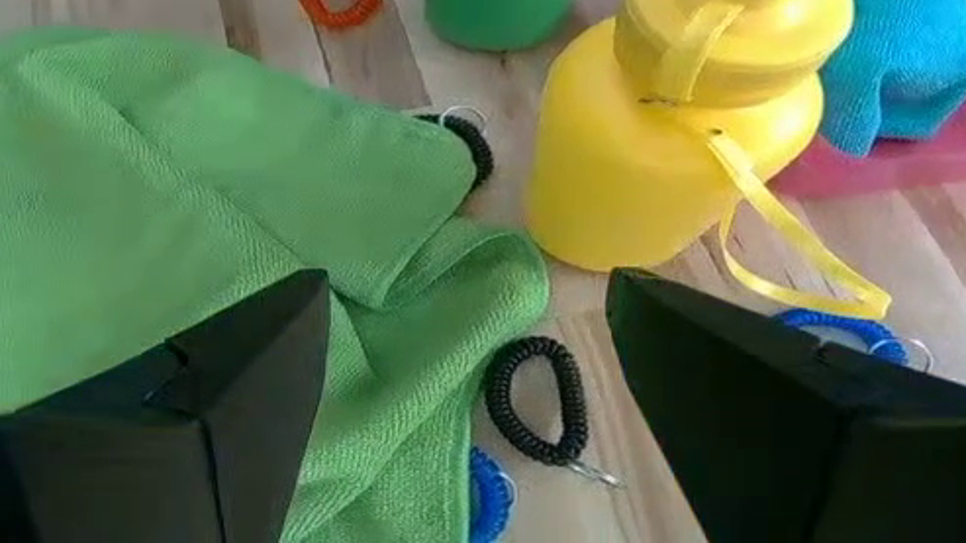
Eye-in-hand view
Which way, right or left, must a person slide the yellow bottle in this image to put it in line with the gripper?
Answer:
left
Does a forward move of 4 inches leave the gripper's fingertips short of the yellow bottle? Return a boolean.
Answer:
False
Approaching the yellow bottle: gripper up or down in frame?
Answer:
up
